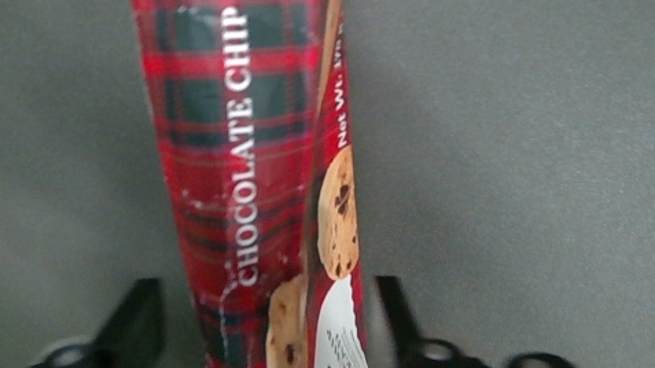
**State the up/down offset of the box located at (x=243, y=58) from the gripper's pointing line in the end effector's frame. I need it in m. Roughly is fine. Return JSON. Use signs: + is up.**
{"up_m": 0.07}

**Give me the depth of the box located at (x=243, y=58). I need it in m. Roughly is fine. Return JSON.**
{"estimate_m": 0.09}

